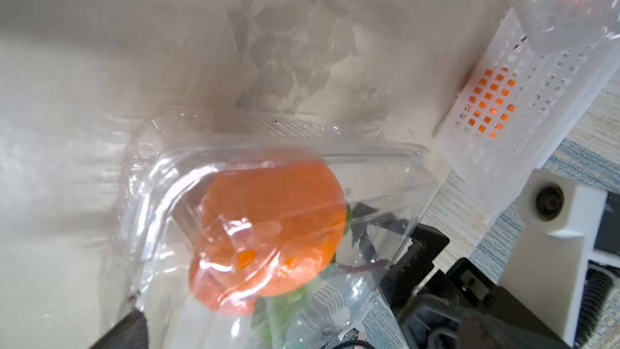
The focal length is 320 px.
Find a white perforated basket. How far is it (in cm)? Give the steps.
Location: (526, 95)
Edge pixels: (474, 71), (563, 138)
Size in the image = √((563 - 474)² + (138 - 71)²) = 111 px
True size ≈ 11.0 cm
Depth = focal length · true size / size in the image = 320 · 11.0 / 111 = 31.7 cm
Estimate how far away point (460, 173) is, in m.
0.371
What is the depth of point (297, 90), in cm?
18.9
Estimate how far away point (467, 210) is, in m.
0.623
